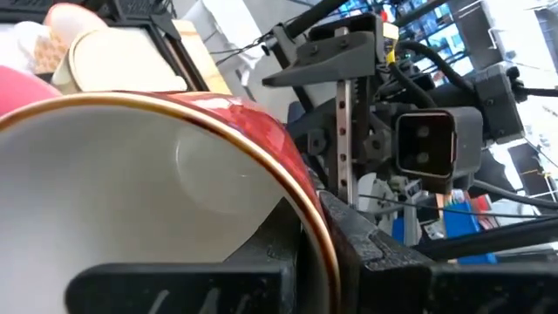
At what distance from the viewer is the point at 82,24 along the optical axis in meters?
0.401

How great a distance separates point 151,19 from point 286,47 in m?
0.430

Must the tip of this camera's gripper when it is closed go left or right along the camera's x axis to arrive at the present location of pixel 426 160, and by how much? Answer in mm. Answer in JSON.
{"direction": "right", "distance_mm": 90}

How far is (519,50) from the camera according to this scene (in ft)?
11.513

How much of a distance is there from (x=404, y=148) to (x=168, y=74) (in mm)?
219

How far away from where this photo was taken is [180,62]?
0.703 metres

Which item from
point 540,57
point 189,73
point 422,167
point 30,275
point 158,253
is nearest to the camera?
point 30,275

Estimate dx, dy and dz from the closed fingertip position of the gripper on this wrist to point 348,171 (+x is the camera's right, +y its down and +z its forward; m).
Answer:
(0.041, -0.011, 0.104)

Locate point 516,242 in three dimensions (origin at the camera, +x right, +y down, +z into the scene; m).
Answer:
(0.425, 0.150, 0.505)

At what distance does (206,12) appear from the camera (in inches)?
59.70

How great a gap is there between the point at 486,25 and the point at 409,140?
456.0 cm

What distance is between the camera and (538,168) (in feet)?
11.826

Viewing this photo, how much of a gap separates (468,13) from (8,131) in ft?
15.570

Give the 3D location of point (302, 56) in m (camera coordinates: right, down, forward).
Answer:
(0.015, -0.077, 0.208)

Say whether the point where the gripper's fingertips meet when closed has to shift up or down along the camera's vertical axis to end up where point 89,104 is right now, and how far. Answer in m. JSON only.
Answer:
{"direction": "up", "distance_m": 0.033}

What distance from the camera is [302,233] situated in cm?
7.9

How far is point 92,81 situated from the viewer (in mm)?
204

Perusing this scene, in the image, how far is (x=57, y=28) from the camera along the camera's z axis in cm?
37.0

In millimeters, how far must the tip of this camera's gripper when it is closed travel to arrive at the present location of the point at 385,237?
43

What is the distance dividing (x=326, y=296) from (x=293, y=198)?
0.027 metres

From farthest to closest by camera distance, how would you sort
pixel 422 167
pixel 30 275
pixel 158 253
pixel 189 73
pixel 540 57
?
1. pixel 540 57
2. pixel 189 73
3. pixel 422 167
4. pixel 158 253
5. pixel 30 275

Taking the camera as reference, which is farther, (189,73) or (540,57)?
(540,57)

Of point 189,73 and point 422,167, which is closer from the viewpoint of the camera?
point 422,167

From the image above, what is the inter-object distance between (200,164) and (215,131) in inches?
3.45

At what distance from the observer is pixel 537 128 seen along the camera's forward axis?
3.599 m

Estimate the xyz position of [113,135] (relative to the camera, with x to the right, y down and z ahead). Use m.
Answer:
(-0.066, -0.010, 0.111)
